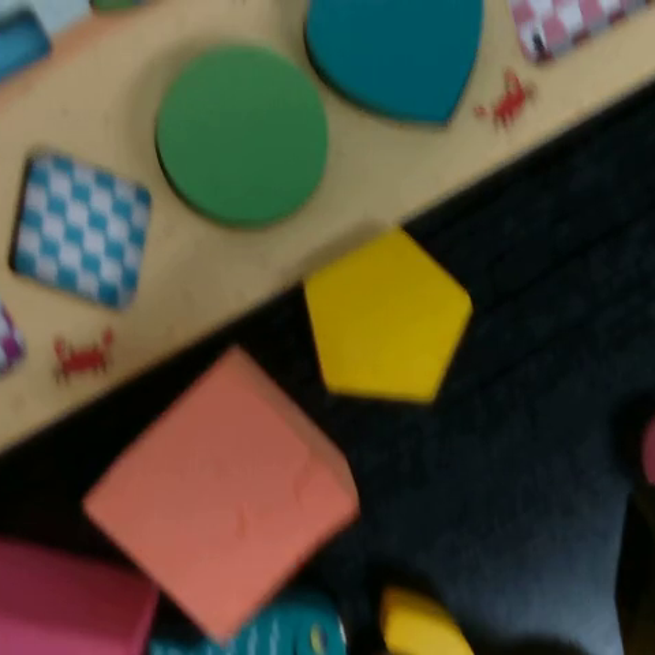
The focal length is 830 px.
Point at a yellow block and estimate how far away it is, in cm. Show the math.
Location: (389, 314)
Opposite edges: (375, 239), (409, 400)
Apparent size = sqrt((409 - 375)^2 + (400 - 239)^2) = 165 px
True size ≈ 3.4 cm
Depth = focal length * true size / apparent size = 830 * 3.4 / 165 = 17.1 cm
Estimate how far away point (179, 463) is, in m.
0.152
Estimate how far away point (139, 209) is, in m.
0.173
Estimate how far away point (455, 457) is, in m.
0.186
